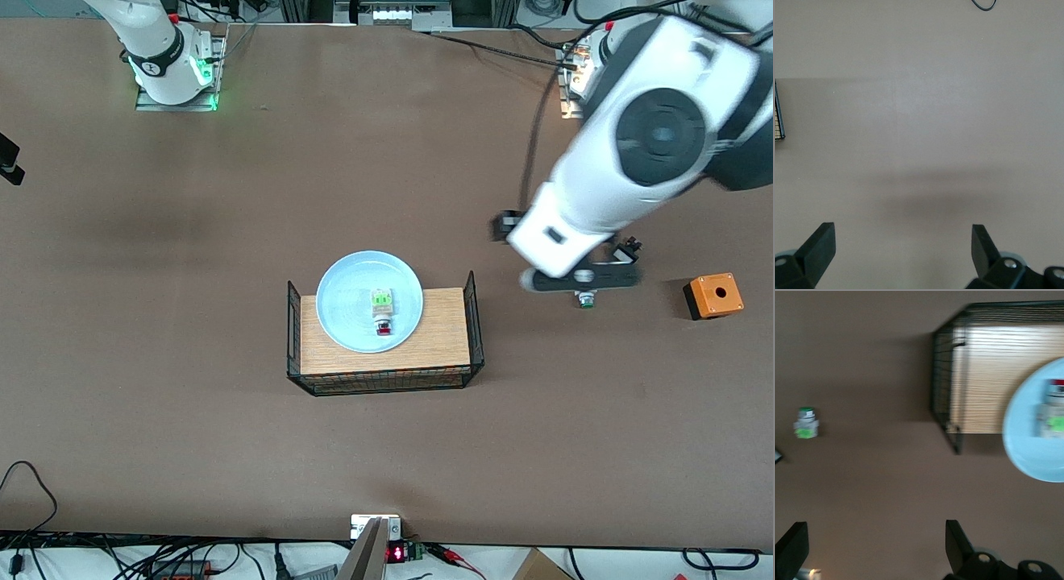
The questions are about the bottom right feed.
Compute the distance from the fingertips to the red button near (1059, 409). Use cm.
The gap is 29.5 cm.
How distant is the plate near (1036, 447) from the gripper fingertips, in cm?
approx 30.1 cm
